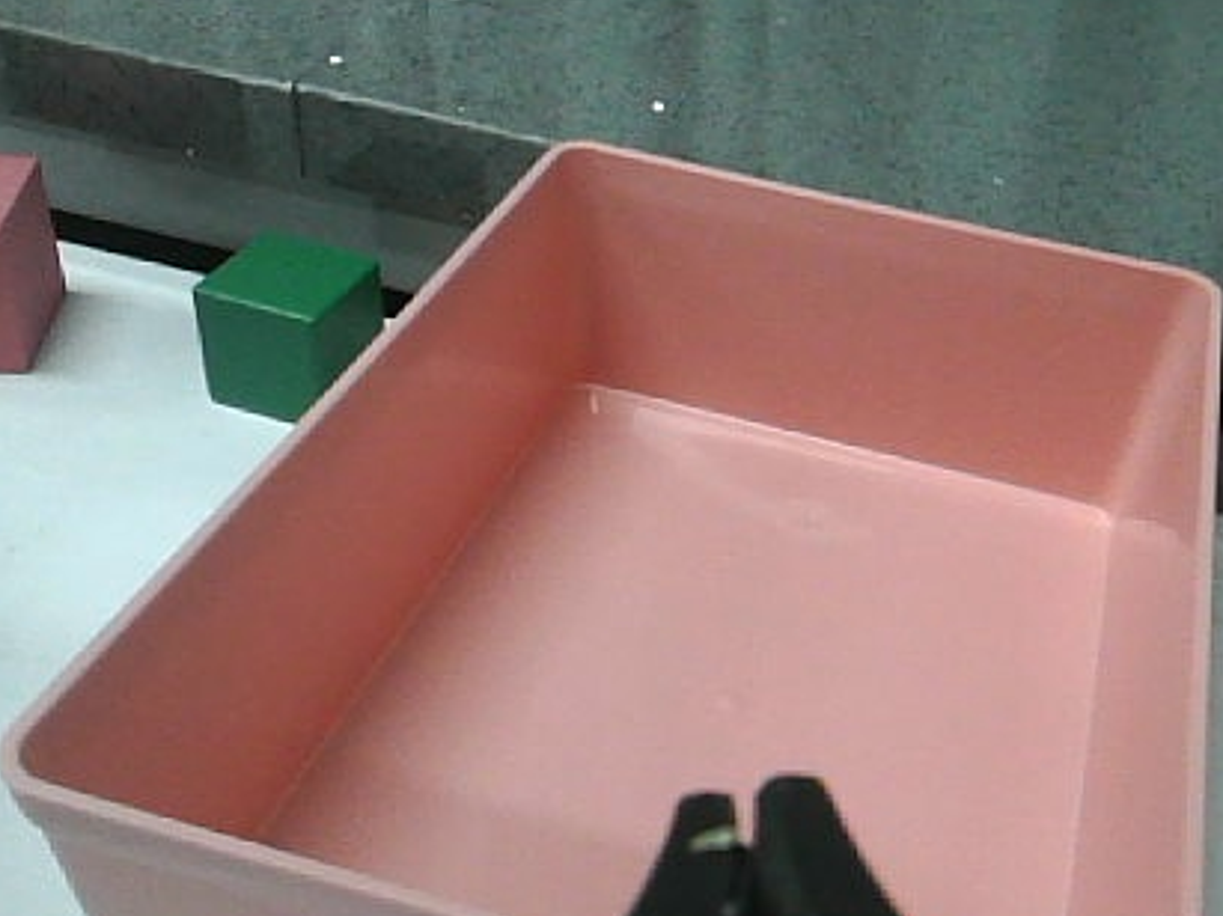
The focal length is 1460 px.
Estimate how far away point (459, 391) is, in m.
0.47
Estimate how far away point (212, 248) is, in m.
0.61
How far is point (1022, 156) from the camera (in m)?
0.59
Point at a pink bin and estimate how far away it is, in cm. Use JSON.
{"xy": [730, 480], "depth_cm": 54.6}
